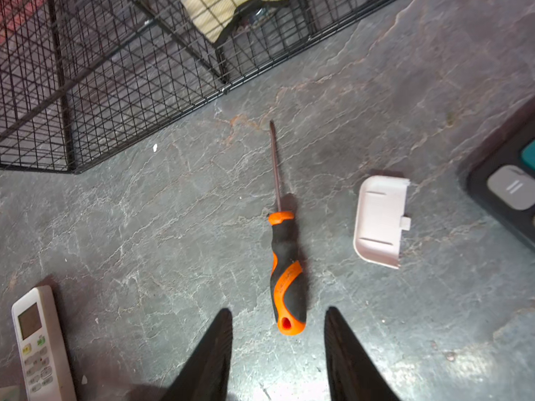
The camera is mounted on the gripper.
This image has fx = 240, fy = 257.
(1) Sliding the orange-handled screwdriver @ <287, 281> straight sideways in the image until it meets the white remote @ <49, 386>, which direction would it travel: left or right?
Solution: left
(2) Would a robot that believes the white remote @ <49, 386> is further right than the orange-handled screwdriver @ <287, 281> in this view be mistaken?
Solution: yes
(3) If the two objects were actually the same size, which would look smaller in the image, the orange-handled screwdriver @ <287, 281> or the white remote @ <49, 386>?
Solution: the white remote
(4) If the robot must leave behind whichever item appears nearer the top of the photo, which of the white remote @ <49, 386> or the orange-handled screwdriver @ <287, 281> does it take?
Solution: the white remote
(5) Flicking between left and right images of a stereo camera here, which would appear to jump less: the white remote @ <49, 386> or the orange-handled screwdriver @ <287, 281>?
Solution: the white remote
